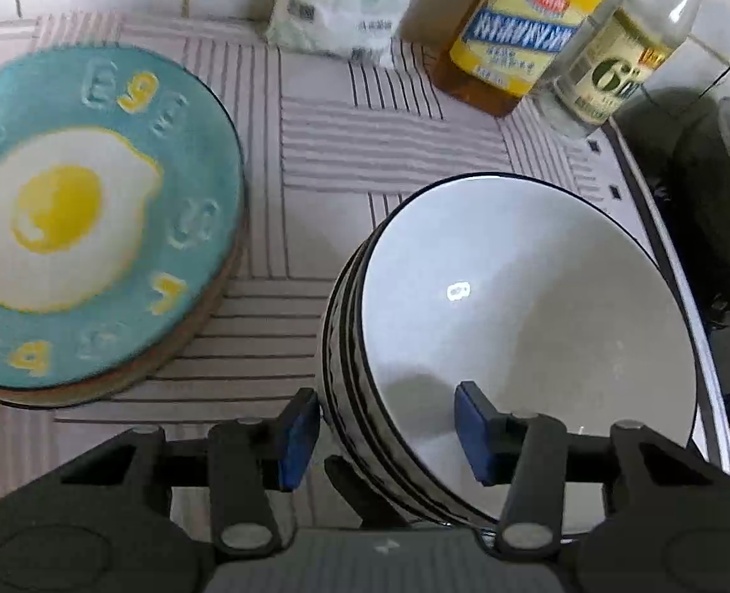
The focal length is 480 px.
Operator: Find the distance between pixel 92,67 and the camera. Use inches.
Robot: about 9 inches
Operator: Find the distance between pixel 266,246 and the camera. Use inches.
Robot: about 10 inches
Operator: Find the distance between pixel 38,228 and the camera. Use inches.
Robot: about 8 inches
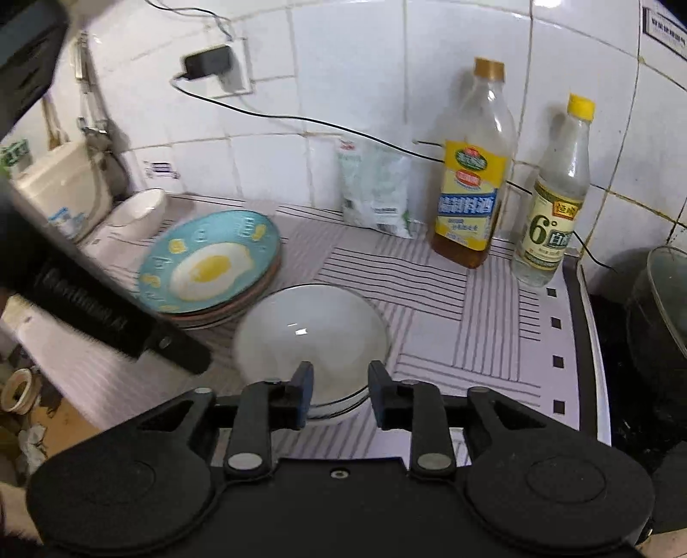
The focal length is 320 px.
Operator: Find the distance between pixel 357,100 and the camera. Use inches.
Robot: about 14 inches
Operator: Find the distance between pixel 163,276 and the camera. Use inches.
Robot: about 15 inches
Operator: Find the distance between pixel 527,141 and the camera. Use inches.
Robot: about 13 inches
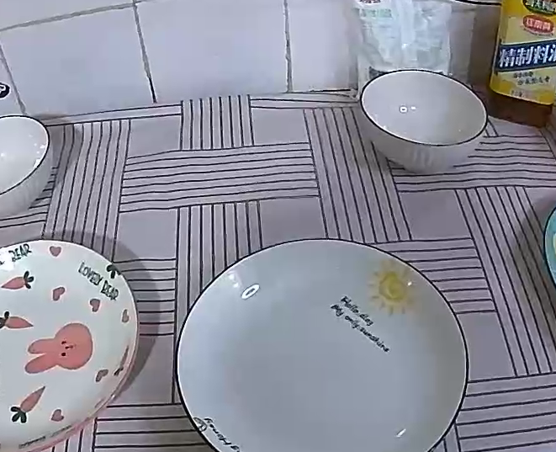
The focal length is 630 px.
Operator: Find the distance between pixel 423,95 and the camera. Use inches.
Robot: about 24 inches
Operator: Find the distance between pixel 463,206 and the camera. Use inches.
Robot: about 22 inches
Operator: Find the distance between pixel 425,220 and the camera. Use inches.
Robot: about 21 inches
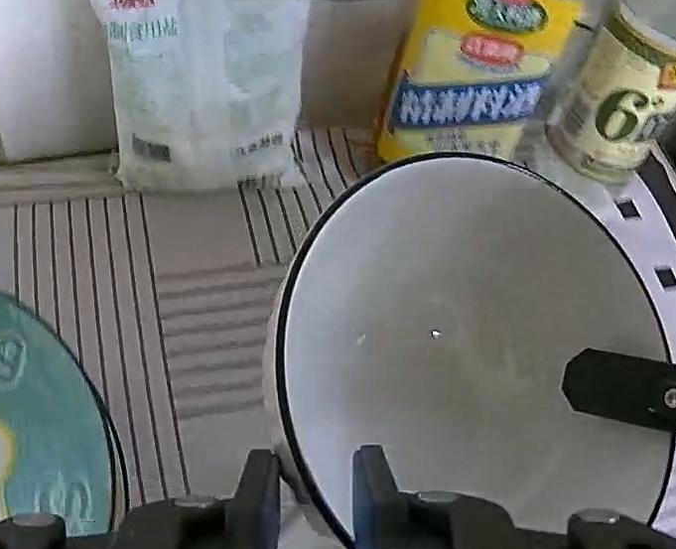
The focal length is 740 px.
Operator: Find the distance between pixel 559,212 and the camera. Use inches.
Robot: about 8 inches
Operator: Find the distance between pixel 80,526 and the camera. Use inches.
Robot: about 10 inches
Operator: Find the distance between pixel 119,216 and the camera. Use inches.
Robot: about 15 inches
